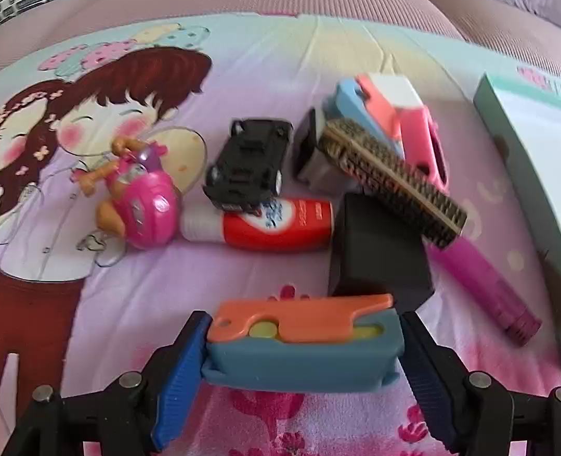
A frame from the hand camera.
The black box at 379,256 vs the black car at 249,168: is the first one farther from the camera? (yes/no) No.
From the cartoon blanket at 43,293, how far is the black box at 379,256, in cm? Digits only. 17.7
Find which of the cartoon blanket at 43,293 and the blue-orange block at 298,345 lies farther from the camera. cartoon blanket
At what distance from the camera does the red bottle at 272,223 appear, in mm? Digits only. 149
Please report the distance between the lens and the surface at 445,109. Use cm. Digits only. 22.3
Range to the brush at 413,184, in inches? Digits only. 5.3
